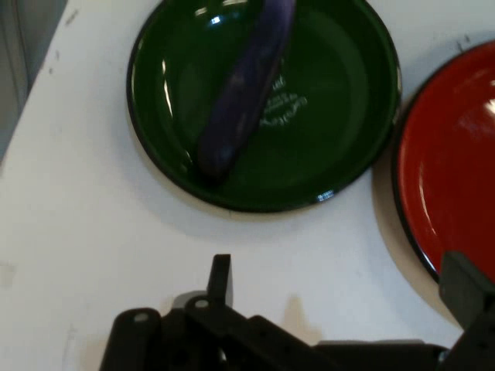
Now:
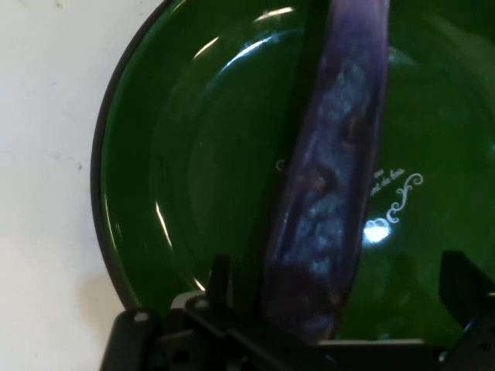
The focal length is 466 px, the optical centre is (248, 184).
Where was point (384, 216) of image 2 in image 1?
[282, 117]
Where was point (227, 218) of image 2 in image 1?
[195, 106]
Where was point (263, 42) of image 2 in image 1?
[228, 16]
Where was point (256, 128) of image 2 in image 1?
[219, 62]
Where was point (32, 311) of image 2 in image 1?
[80, 141]
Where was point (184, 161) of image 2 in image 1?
[176, 73]
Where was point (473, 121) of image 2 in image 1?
[339, 73]
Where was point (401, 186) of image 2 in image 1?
[294, 103]
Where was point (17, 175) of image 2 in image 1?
[83, 70]
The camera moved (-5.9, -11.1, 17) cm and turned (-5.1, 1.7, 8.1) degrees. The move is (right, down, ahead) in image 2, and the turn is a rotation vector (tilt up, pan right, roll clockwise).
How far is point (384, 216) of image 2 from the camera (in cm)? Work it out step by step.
Match in image 1: (282, 117)
Lens distortion: small
Without the rotation = (282, 117) rotated by (5.1, -1.7, -8.1) degrees = (256, 71)
Disparity in y = 71 − 216 = -145 px
Pixels from centre = 71 − 184 = -113 px
Depth = (focal length × move down − pixels from centre × move ahead) / disparity = (466 × (-11.1) − (-113) × 17) / (-145) = (-5172.6 − (-1921)) / (-145) = -3251.6 / (-145) = 22.4 cm
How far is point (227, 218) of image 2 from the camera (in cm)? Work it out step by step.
Match in image 1: (195, 106)
Lens distortion: small
Without the rotation = (195, 106) rotated by (5.1, -1.7, -8.1) degrees = (166, 72)
Disparity in y = 72 − 218 = -146 px
Pixels from centre = 72 − 184 = -112 px
Depth = (focal length × move down − pixels from centre × move ahead) / disparity = (466 × (-11.1) − (-112) × 17) / (-146) = (-5172.6 − (-1904)) / (-146) = -3268.6 / (-146) = 22.4 cm
